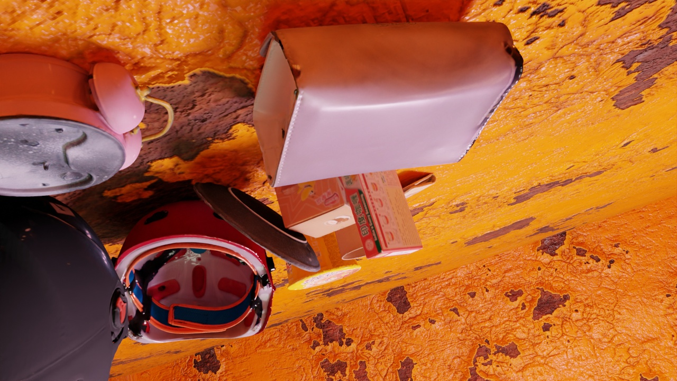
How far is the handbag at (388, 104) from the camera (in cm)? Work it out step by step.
Opposite edges: (255, 95), (521, 73)
Real span ≈ 22.8 cm
Apparent span = √((521 − 255)² + (95 − 73)²) = 267 px
Focal length ≈ 490 px
Depth = focal length × real span ÷ apparent span = 490 × 22.8 ÷ 267 = 41.8 cm
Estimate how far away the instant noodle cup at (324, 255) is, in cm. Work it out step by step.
Opposite edges: (288, 286), (361, 267)
Real span ≈ 13.8 cm
Apparent span = √((361 − 288)² + (286 − 267)²) = 75 px
Depth = focal length × real span ÷ apparent span = 490 × 13.8 ÷ 75 = 90.2 cm
